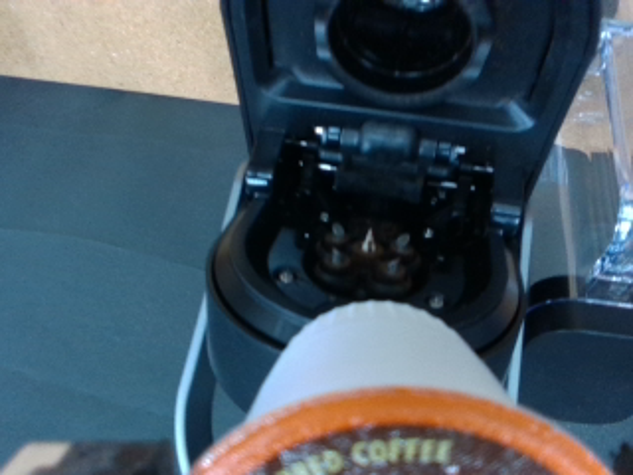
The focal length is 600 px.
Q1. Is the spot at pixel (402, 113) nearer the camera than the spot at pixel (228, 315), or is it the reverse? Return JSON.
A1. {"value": "spot at pixel (228, 315)"}

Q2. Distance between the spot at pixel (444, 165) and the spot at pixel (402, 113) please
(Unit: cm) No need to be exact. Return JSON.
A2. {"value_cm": 3}

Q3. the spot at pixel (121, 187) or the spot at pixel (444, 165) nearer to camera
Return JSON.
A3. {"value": "spot at pixel (444, 165)"}

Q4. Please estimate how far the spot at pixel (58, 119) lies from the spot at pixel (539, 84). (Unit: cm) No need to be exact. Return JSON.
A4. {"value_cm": 56}

